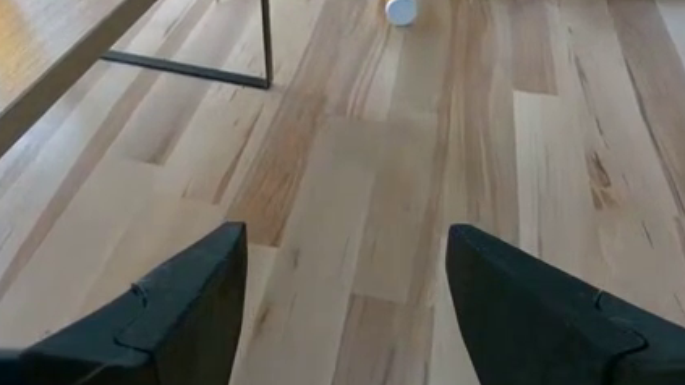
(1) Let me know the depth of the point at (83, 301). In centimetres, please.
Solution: 27.0 centimetres.
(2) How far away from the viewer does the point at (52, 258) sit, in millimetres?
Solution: 286 millimetres.
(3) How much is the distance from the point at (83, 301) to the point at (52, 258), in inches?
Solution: 1.5 inches.
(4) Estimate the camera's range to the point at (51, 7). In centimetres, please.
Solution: 18.9 centimetres.
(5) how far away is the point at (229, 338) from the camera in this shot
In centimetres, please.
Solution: 9.0 centimetres.
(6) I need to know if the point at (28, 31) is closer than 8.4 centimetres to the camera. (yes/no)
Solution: No.
